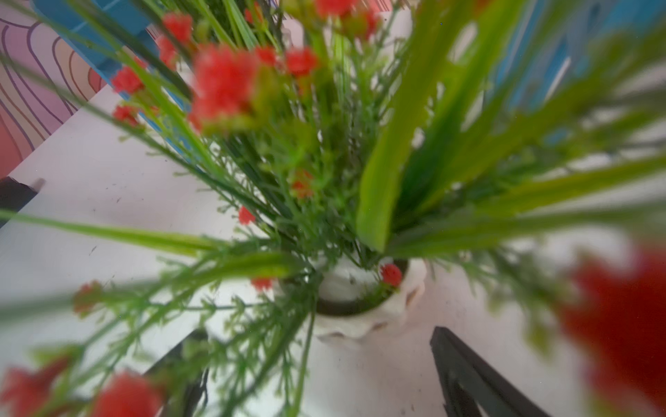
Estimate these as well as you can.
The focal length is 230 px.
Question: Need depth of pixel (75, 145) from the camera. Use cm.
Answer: 38.2 cm

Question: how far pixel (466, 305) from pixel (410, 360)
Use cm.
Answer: 5.3 cm

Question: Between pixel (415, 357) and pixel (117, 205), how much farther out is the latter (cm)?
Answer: 13.4 cm

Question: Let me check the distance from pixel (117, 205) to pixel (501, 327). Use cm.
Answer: 40.2 cm

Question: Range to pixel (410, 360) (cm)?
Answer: 15.4 cm

